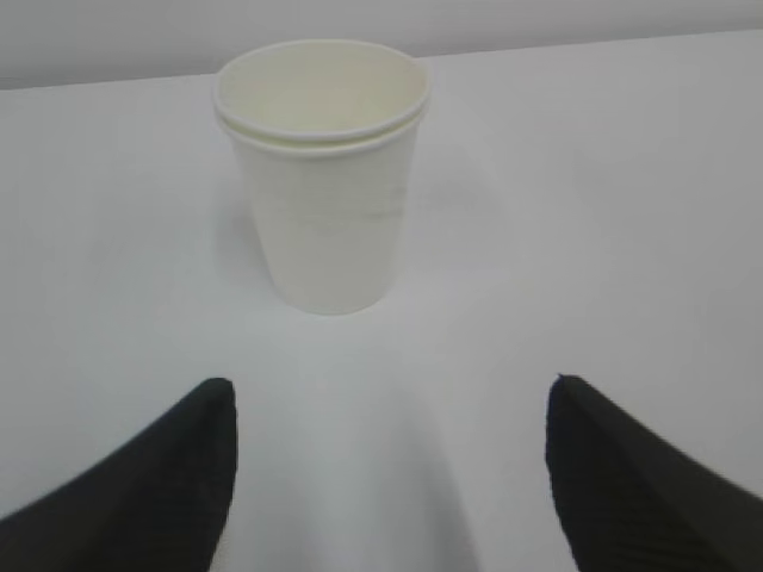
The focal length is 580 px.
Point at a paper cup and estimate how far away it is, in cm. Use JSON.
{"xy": [321, 179], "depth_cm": 18.9}
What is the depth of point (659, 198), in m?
0.297
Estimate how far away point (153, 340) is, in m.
0.225
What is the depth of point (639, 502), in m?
0.079
